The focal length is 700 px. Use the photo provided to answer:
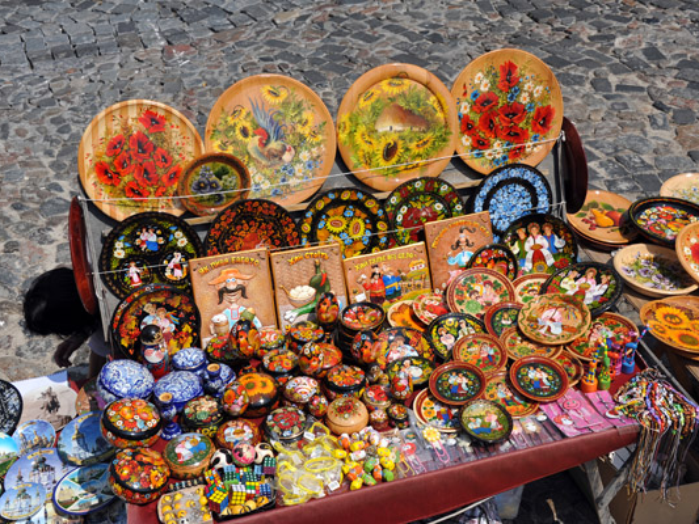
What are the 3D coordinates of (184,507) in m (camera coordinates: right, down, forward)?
(-0.71, 1.05, 3.02)

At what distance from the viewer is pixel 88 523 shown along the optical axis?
11.0ft

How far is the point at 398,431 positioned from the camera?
339 cm

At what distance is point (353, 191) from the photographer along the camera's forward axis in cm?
419

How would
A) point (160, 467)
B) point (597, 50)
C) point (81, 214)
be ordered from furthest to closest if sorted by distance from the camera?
point (597, 50) > point (81, 214) > point (160, 467)

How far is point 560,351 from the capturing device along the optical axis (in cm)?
373

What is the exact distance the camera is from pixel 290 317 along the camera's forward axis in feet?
13.2

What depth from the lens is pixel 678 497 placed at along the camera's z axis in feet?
12.3

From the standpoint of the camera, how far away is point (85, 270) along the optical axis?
12.6ft

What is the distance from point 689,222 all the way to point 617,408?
6.04 feet

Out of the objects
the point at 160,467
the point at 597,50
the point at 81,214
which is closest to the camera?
the point at 160,467

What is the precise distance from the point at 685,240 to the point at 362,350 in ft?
7.20

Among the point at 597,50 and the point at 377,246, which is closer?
the point at 377,246

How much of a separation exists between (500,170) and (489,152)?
15cm

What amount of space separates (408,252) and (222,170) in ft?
3.87

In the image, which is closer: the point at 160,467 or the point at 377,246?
the point at 160,467

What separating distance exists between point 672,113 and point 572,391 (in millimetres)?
4908

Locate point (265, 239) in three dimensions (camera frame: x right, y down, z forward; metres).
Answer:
(-0.49, -0.13, 4.11)

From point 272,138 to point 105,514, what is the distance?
218 cm

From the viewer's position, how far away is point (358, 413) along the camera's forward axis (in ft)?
11.0

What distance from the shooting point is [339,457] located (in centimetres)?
322

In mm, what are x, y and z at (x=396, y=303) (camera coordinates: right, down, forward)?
(280, 245, 4161)

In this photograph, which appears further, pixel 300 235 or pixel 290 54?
pixel 290 54
